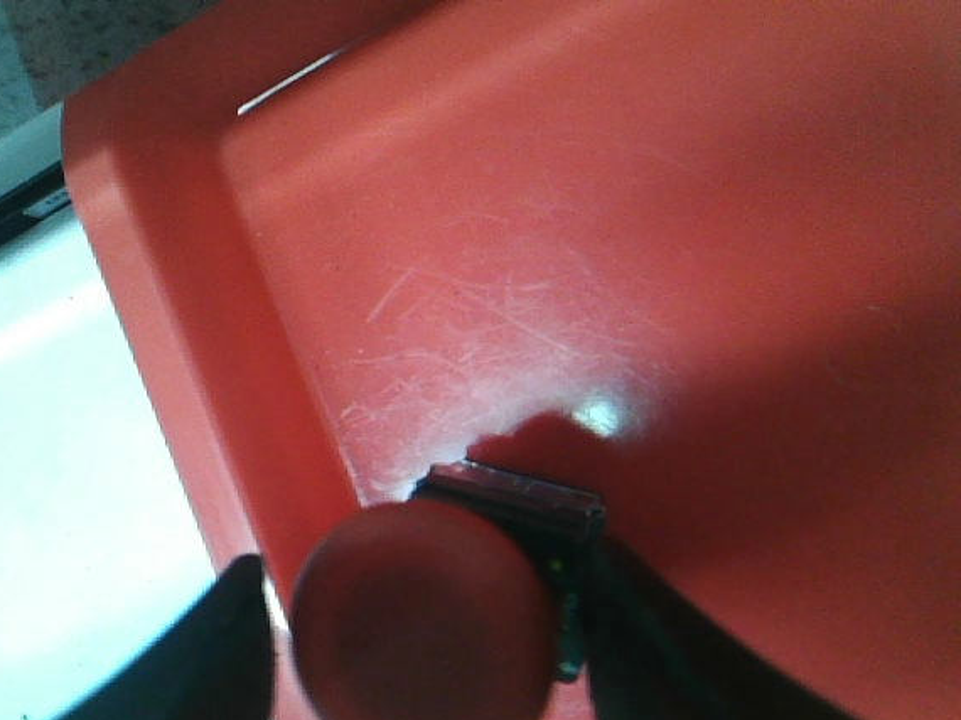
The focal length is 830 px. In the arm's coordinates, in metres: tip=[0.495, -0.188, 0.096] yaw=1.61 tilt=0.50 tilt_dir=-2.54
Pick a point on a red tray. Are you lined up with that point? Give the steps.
Red tray: pixel (626, 248)
Going straight down, the gripper lands at: (438, 612)
Error right in the picture: about 0.024 m
Error up in the picture: about 0.063 m
Picture right, in the arm's axes = (cos(yaw), sin(yaw)) = (cos(1.61), sin(1.61)) = (-0.039, 0.999)
Picture up, in the arm's axes = (-sin(yaw), cos(yaw)) = (-0.999, -0.039)
Move = error right * picture right + error up * picture up = 0.024 * (-0.039, 0.999) + 0.063 * (-0.999, -0.039) = (-0.064, 0.022) m
New position = tip + move = (0.495, -0.188) + (-0.064, 0.022) = (0.431, -0.166) m
Length of the move = sqrt((-0.064)^2 + 0.022^2) = 0.068 m
Lined up (within 0.02 m)? 0.068 >= 0.02, so no
